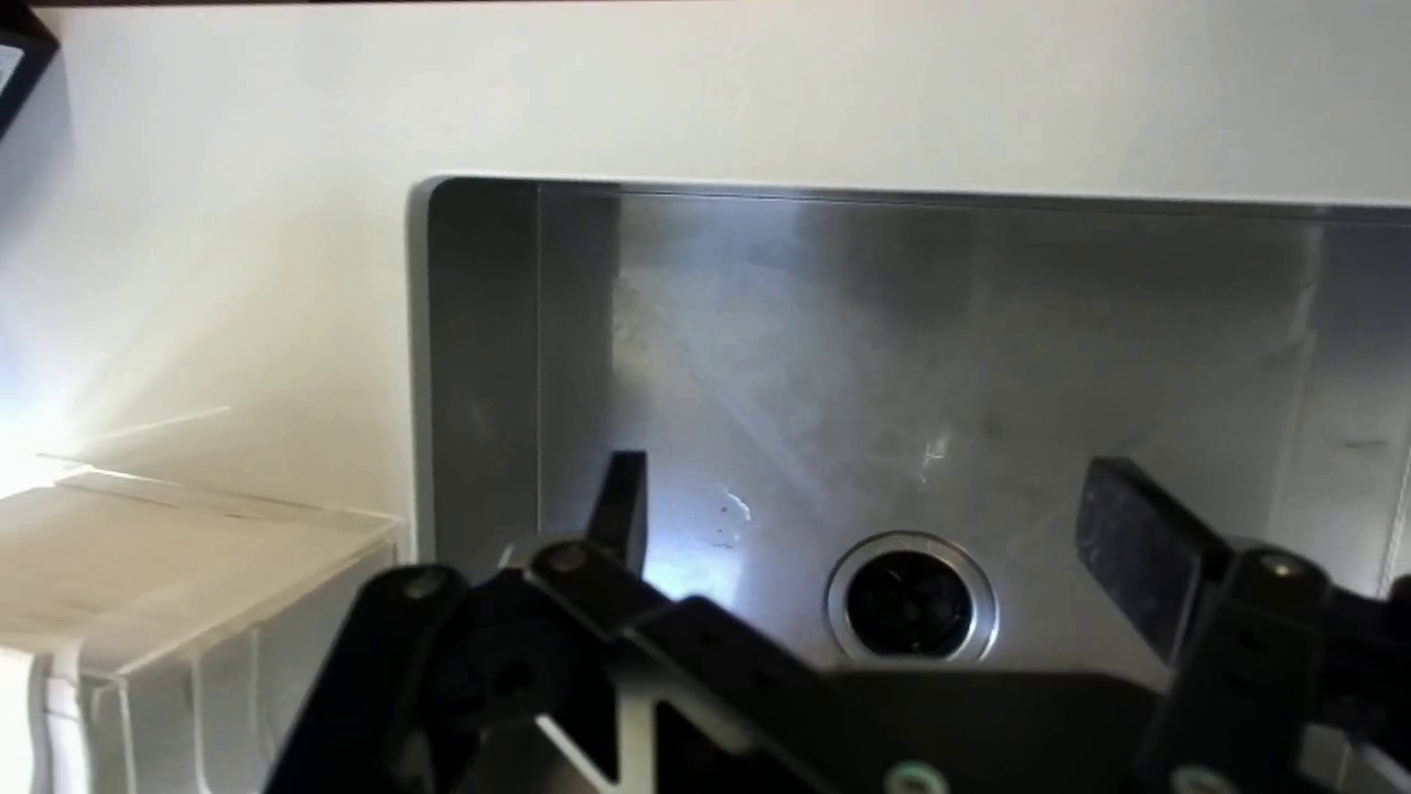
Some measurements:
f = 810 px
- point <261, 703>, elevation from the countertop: 4.3 in
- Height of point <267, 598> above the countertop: 3.9 in
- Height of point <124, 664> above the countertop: 6.5 in
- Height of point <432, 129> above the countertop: 0.0 in
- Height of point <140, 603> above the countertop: 4.8 in
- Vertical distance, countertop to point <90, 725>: 7.1 in
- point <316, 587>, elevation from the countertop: 2.8 in
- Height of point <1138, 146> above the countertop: 0.0 in
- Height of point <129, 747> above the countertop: 6.7 in
